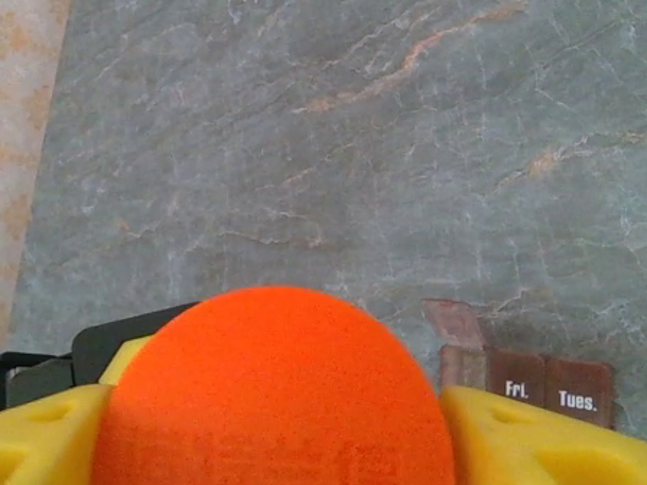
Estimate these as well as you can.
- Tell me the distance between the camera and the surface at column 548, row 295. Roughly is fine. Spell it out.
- thirty-two centimetres
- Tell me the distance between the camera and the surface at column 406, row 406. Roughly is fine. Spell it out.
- eight centimetres
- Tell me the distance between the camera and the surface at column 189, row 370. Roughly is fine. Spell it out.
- eight centimetres
